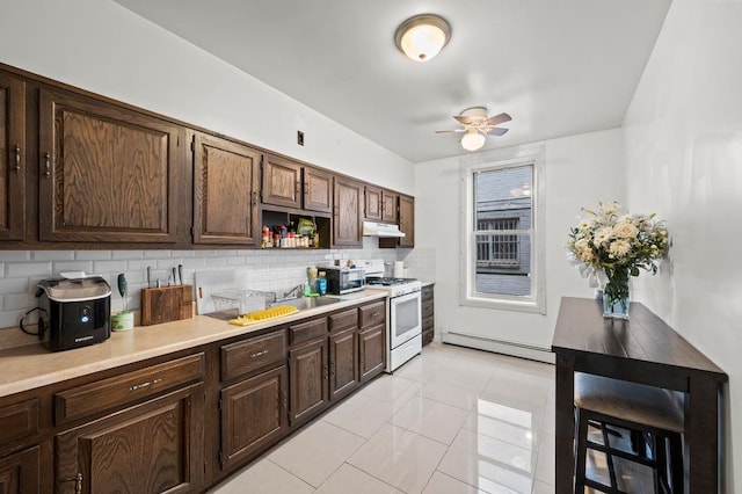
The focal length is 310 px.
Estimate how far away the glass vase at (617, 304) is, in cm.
186.9
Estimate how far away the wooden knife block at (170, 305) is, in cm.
203.5
